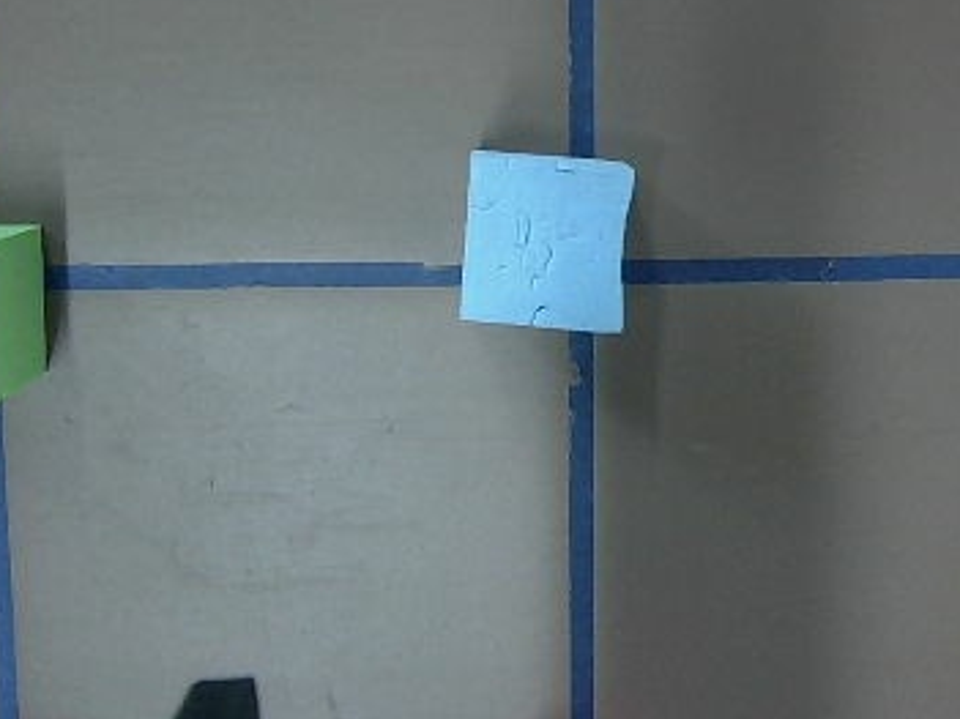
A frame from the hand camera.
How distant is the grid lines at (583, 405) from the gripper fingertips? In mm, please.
357 millimeters
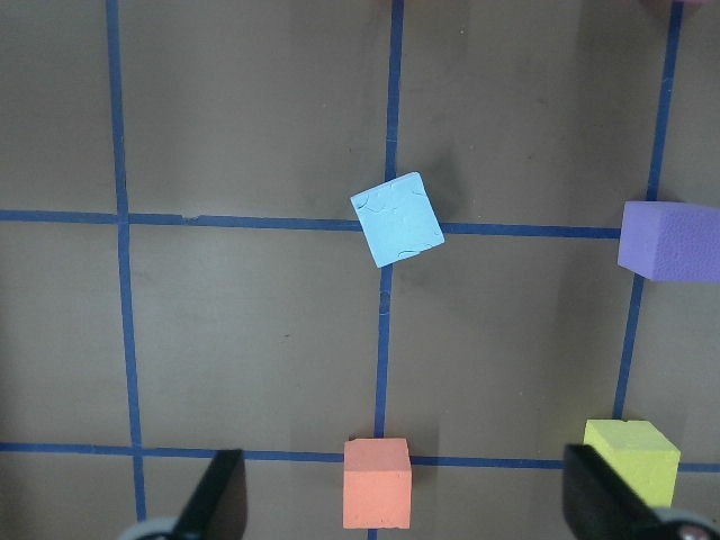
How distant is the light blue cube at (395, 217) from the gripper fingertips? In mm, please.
278 millimeters
